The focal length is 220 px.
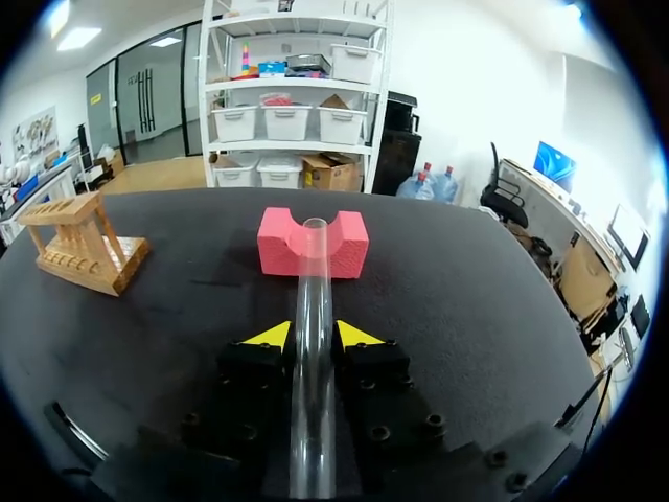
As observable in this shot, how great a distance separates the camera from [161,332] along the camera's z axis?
0.386ft

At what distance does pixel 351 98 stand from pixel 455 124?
1.046 metres

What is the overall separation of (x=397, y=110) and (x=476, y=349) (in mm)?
1810

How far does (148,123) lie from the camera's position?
2427 millimetres

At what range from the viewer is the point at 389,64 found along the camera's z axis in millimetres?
937

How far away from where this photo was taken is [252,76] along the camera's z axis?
1043 mm

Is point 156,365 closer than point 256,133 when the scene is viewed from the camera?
Yes

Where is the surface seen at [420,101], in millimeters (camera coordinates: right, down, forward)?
(882, -1236, 1507)

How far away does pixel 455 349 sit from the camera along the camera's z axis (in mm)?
128

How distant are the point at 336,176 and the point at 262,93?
0.936 m

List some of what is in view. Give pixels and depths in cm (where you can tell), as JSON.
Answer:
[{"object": "test tube", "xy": [312, 361], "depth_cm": 9.4}, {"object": "pink foam block", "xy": [283, 246], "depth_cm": 15.7}, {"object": "rack", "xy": [85, 246]}]

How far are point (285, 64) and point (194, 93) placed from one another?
2.305m

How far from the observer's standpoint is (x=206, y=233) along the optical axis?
8.25 inches

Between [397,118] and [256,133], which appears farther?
[397,118]

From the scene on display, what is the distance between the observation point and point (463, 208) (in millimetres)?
325

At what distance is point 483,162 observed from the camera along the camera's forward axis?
1.790m

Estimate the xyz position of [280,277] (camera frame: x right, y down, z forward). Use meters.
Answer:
(-0.032, 0.028, 0.175)

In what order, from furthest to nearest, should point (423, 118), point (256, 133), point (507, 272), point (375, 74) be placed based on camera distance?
point (423, 118) > point (256, 133) > point (375, 74) > point (507, 272)
